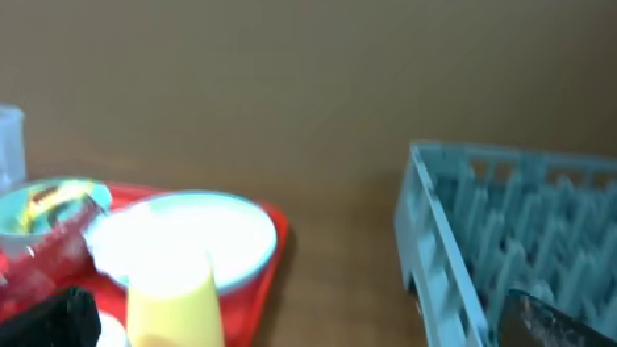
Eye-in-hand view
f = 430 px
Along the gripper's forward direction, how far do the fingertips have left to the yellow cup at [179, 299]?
14.4 cm.

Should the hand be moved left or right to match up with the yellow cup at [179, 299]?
Left.

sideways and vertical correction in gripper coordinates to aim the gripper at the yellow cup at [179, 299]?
Left 7.7 cm, down 13.4 cm.

